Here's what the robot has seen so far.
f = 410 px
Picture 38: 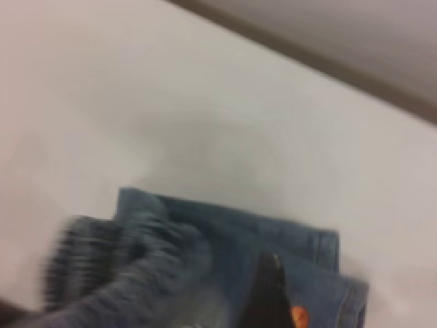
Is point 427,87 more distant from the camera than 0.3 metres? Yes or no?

yes

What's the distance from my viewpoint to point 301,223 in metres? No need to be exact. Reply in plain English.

Along the camera's viewing axis, point 301,223 is 0.43 metres out.

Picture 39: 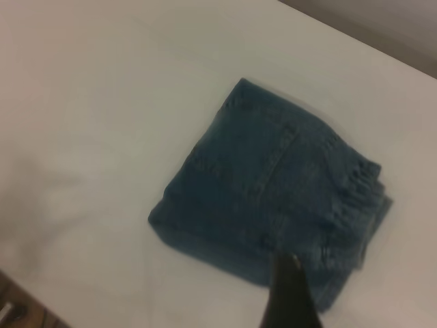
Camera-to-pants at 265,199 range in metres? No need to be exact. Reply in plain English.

The range from the camera to the pants at 265,199 is 0.56 metres.

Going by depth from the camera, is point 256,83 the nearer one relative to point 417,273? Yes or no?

no

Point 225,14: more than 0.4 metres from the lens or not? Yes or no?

yes

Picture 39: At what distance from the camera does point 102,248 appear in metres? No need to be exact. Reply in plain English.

Point 102,248 has a depth from the camera of 0.57 metres.

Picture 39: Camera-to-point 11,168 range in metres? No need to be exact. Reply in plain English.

Point 11,168 sits 0.62 metres from the camera.

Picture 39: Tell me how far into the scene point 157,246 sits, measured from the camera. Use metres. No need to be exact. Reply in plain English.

The picture puts point 157,246 at a depth of 0.56 metres.

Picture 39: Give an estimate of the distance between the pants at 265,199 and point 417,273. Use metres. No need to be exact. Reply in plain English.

Measured in 3D, the distance from the pants at 265,199 to point 417,273 is 0.21 metres.

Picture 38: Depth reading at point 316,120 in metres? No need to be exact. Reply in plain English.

Point 316,120 is at a depth of 0.46 metres.

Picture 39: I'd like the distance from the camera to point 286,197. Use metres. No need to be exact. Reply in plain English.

Seen from the camera, point 286,197 lies at a depth of 0.56 metres.

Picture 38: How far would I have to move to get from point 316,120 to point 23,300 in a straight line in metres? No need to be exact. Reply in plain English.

The actual distance between point 316,120 and point 23,300 is close to 0.40 metres.

